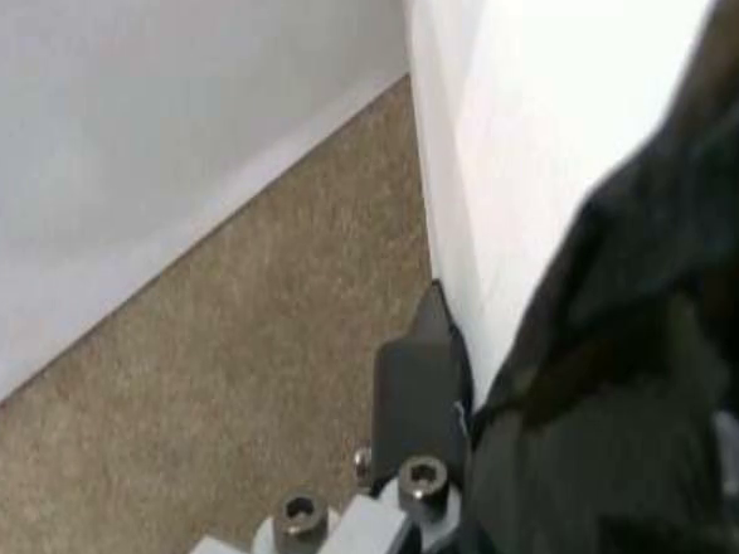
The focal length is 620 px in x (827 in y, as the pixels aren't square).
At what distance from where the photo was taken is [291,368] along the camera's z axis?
0.370 meters

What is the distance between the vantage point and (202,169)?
0.308m

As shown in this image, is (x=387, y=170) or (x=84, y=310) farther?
(x=387, y=170)

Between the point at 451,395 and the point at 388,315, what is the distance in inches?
10.56

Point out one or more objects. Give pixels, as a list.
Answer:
- white wall [553, 63]

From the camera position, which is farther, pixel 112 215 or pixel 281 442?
pixel 281 442

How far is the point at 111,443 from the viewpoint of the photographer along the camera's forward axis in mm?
345

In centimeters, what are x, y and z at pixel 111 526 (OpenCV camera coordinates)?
(-13.9, 10.1, 33.4)

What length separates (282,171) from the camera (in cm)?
38.0

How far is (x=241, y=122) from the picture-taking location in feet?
1.001

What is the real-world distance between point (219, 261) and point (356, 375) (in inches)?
3.85

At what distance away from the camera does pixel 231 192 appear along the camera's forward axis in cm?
34.7

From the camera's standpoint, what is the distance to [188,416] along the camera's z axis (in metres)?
0.355

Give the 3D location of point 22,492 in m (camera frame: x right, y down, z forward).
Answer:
(-0.185, 0.087, 0.332)

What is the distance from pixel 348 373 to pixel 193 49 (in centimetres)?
17.9

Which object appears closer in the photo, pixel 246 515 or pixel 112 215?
pixel 112 215

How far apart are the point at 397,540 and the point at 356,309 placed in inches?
11.85

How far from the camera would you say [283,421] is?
0.361m
